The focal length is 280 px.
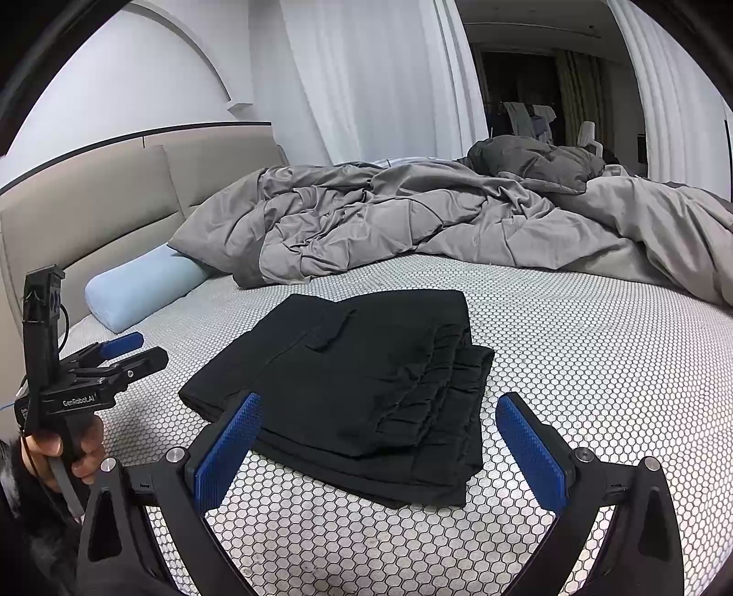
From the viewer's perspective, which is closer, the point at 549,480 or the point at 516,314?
the point at 549,480

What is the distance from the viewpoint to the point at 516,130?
252.4 centimetres

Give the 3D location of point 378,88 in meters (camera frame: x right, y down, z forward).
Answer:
(0.009, -1.494, 1.404)

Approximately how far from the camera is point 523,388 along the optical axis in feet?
0.86

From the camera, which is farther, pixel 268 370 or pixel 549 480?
pixel 268 370

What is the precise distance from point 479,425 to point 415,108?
1.87 meters

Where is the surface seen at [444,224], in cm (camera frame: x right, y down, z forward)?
(16.6, -23.1, 66.8)

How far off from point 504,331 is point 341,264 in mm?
437

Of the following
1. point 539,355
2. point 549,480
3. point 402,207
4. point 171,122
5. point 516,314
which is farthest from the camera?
point 171,122

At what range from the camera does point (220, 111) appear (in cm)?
133.0

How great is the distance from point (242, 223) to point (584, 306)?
3.073ft

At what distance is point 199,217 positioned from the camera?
2.640ft

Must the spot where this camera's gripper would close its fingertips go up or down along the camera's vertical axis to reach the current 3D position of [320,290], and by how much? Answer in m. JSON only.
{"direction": "up", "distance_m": 0.097}

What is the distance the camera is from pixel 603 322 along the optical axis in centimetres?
32.3

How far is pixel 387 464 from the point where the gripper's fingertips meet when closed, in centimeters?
9.7

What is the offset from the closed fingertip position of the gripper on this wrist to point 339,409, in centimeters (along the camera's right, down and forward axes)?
(-3.6, 4.6, 11.9)

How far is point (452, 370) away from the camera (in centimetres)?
26.7

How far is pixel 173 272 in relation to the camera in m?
0.73

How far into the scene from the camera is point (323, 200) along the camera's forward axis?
850 mm

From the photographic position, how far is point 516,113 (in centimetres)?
244.6

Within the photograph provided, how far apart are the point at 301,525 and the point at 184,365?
352mm

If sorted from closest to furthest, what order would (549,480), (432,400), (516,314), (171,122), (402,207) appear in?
(549,480) → (432,400) → (516,314) → (402,207) → (171,122)

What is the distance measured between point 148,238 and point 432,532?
1.44 meters

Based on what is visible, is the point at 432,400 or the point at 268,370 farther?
the point at 268,370

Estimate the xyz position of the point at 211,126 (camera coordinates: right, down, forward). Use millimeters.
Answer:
(-1031, -1193, 1247)

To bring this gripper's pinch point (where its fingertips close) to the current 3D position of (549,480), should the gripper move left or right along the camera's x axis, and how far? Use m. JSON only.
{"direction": "right", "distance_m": 0.050}

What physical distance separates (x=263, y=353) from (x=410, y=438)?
0.742 ft
